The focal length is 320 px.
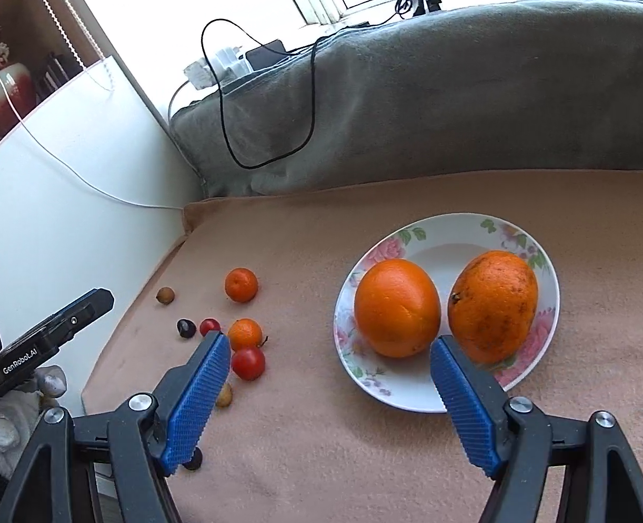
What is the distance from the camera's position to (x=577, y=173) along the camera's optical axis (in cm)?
25.4

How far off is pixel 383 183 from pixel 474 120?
0.147 metres

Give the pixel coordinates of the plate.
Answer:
(434, 397)

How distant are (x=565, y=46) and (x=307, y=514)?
0.428m

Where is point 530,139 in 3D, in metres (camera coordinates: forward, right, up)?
(0.261, 0.210, 0.122)

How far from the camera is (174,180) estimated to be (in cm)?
57.3

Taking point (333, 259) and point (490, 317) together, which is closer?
point (490, 317)

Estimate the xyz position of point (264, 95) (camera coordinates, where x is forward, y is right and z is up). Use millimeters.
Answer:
(362, -71, 205)

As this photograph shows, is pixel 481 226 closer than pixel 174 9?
Yes

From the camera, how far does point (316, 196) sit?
45.5cm

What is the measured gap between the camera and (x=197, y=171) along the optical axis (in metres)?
0.583

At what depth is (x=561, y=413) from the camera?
0.500 ft

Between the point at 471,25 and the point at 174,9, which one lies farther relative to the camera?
the point at 174,9

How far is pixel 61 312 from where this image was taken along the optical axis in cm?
18.6

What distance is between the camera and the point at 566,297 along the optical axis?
20.2 centimetres

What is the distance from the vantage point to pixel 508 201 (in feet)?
0.941

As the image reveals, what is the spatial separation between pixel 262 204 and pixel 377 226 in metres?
0.234

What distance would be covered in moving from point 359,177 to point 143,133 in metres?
0.417
